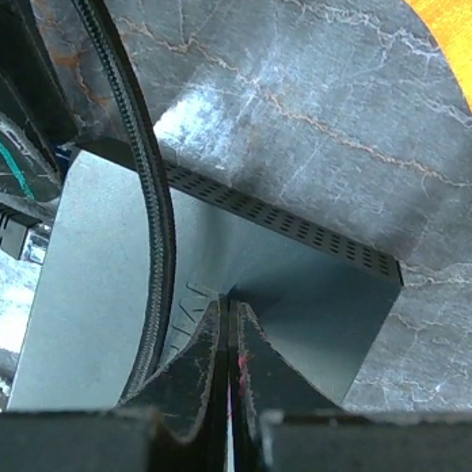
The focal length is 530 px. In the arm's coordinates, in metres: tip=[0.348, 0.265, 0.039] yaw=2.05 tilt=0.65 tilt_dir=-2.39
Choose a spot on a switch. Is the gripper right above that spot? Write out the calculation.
Switch: pixel (335, 308)
Spot straight below the gripper: (248, 283)
Offset right in the image ≈ 0.029 m
Offset up in the image ≈ 0.003 m
Image right, in the arm's axes = (cos(yaw), sin(yaw)) = (cos(2.05), sin(2.05)) = (-0.461, 0.887)
Image up, in the arm's axes = (-sin(yaw), cos(yaw)) = (-0.887, -0.461)
Move = offset right × image right + offset up × image up = 0.029 × (-0.461, 0.887) + 0.003 × (-0.887, -0.461) = (-0.016, 0.024) m
Target = tip + move = (0.348, 0.265) + (-0.016, 0.024) = (0.332, 0.289) m
Distance to move = √((-0.016)² + 0.024²) = 0.029 m
Lined up (within 0.02 m)? 0.029 ≥ 0.02, so no
